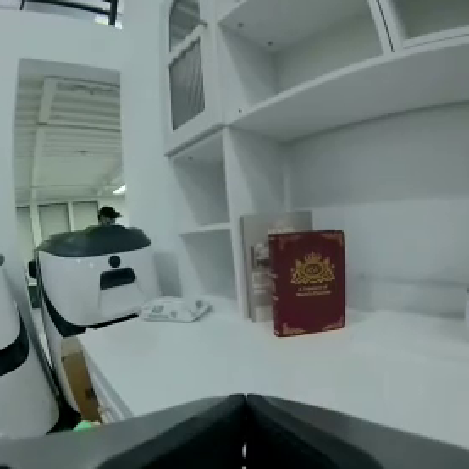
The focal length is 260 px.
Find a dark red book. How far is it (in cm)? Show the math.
Location: (305, 283)
Endpoints: (271, 284), (344, 281)
Size in the image = √((344 - 271)² + (284 - 281)²) = 73 px
Real size ≈ 16.2 cm
Depth = focal length × real size / size in the image = 260 × 16.2 / 73 = 57.7 cm
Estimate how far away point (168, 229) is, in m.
1.416
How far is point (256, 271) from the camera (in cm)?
63.5
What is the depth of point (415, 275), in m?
0.562
